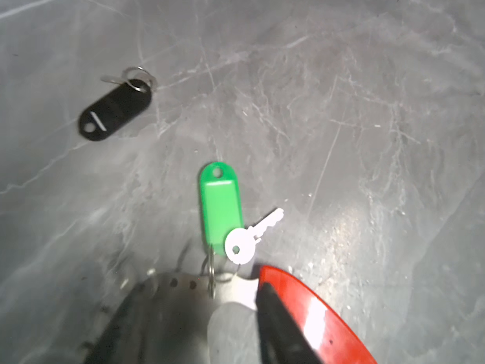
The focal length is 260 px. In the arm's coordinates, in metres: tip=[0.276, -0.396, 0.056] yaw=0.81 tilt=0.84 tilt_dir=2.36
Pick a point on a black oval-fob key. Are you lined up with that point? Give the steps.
Black oval-fob key: pixel (115, 109)
Spot straight below the gripper: (199, 287)
Gap right in the picture: about -0.052 m
Gap up in the picture: about 0.094 m
Picture right, in the arm's axes = (cos(yaw), sin(yaw)) = (cos(0.81), sin(0.81)) = (0.689, 0.724)
Picture up, in the arm's axes = (-sin(yaw), cos(yaw)) = (-0.724, 0.689)
Move = gap right * picture right + gap up * picture up = -0.052 * (0.689, 0.724) + 0.094 * (-0.724, 0.689) = (-0.104, 0.027) m
Target = tip + move = (0.276, -0.396) + (-0.104, 0.027) = (0.172, -0.369) m
Length of the move = sqrt((-0.104)^2 + 0.027^2) = 0.107 m
Lined up (within 0.02 m)? 0.107 >= 0.02, so no
